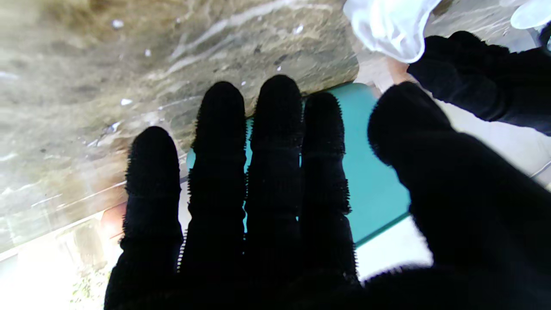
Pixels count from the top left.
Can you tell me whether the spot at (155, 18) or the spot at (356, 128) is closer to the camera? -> spot at (155, 18)
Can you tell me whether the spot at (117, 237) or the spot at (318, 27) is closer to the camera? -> spot at (318, 27)
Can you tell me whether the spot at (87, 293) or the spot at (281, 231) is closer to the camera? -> spot at (281, 231)
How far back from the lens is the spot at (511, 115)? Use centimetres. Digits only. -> 14.4
